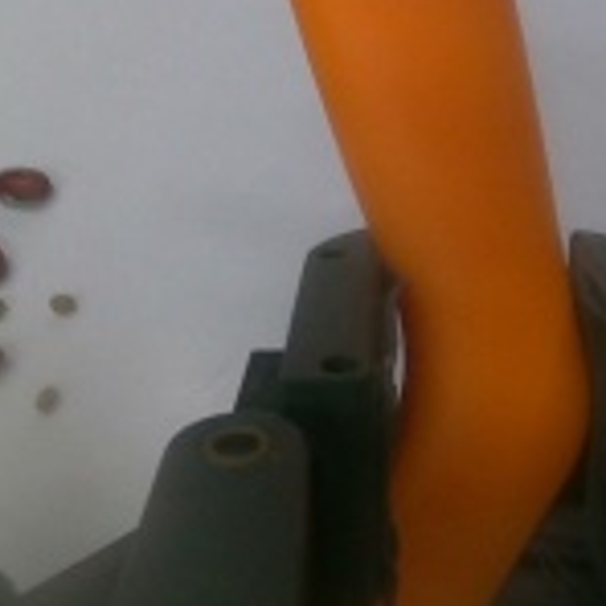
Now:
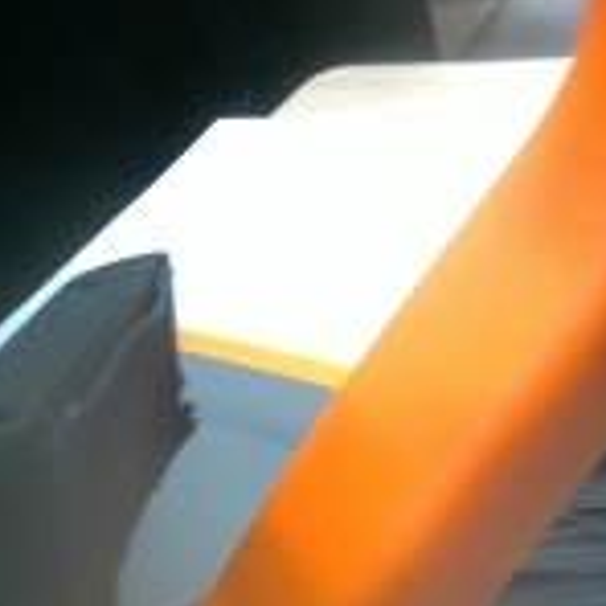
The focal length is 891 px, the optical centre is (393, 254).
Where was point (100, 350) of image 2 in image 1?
on the gripper
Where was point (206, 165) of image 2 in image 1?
out of view
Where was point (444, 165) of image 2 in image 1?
out of view
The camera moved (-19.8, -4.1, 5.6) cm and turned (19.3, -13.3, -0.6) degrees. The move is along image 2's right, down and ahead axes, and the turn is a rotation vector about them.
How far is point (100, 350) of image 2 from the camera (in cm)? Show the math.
Same point in image 1: it moves with the camera, so can't triangulate
Depth ≈ 8.2 cm
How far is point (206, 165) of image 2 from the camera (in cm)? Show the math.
Same point in image 1: out of view, so can't triangulate
Depth ≈ 52.4 cm
